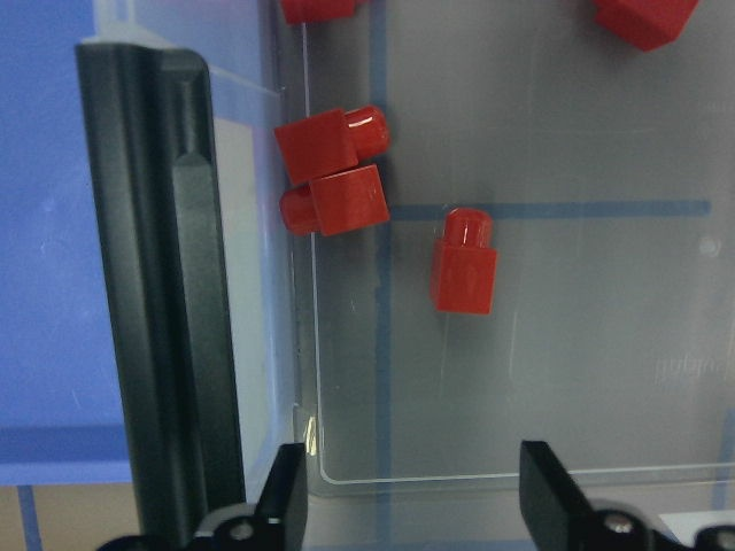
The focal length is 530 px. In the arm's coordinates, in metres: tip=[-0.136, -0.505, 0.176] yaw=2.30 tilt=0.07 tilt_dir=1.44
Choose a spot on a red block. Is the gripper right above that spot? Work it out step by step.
Red block: pixel (463, 270)
Going straight down, the gripper lands at: (378, 320)
Gap right in the image: about 0.045 m
Gap up in the image: about 0.037 m
Image right, in the arm's axes = (cos(yaw), sin(yaw)) = (cos(2.30), sin(2.30)) = (-0.666, 0.746)
Image up, in the arm's axes = (-sin(yaw), cos(yaw)) = (-0.746, -0.666)
Move = gap right * image right + gap up * image up = 0.045 * (-0.666, 0.746) + 0.037 * (-0.746, -0.666) = (-0.058, 0.009) m
New position = tip + move = (-0.136, -0.505) + (-0.058, 0.009) = (-0.194, -0.496) m
Length of the move = sqrt((-0.058)^2 + 0.009^2) = 0.059 m
Lined up (within 0.02 m)? 0.059 >= 0.02, so no
